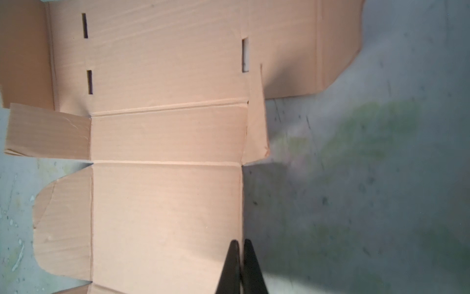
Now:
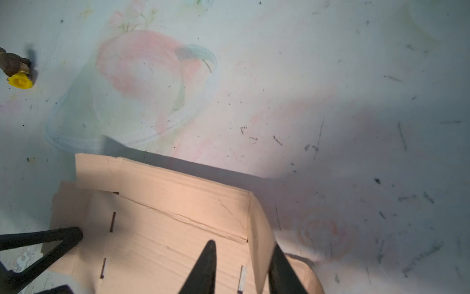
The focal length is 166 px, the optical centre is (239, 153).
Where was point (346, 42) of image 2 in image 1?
out of view
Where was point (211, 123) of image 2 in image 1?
out of view
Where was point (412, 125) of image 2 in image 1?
out of view
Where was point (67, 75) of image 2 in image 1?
out of view
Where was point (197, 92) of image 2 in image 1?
out of view
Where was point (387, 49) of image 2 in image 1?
out of view
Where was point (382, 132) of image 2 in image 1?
out of view
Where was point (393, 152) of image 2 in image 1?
out of view
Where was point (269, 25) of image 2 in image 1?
out of view
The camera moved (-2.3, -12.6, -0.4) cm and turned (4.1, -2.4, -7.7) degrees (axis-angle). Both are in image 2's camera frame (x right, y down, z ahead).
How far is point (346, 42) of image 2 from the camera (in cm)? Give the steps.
In image 1: out of view, so can't triangulate
Depth by eye ≈ 12.6 cm
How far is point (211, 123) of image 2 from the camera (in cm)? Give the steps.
In image 1: out of view, so can't triangulate
Depth by eye ≈ 15.4 cm
